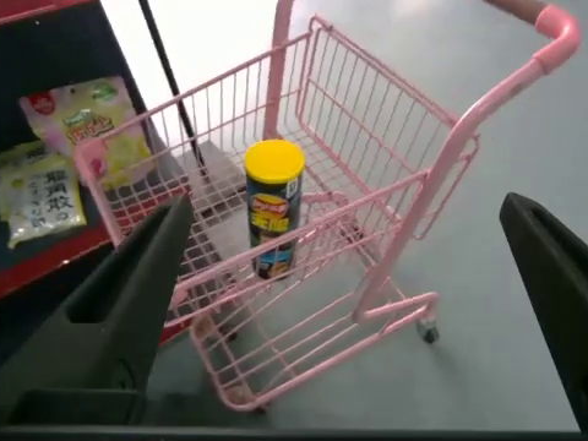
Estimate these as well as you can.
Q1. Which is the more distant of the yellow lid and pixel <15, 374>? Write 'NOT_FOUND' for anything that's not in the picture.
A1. The yellow lid

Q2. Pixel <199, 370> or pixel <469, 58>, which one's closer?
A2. Pixel <199, 370>

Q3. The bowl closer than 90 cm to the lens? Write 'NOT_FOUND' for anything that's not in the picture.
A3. NOT_FOUND

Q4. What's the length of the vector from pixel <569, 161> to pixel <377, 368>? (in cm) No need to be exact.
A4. ~112 cm

